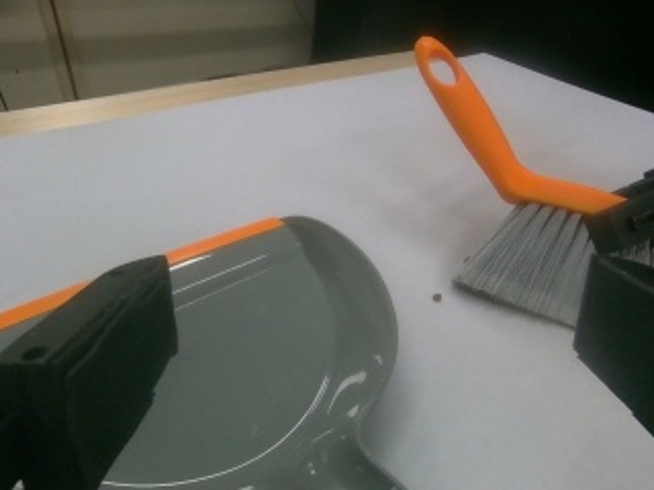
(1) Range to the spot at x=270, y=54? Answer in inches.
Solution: That's 66.0 in.
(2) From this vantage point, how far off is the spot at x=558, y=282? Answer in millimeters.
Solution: The camera is 246 mm from the spot at x=558, y=282.
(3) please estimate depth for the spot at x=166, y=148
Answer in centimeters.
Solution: Somewhere near 34.4 cm.
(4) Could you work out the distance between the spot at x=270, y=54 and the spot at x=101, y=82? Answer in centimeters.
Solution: It comes to 61.5 cm.
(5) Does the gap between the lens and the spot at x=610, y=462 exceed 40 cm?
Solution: no
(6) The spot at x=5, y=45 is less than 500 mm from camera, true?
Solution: no
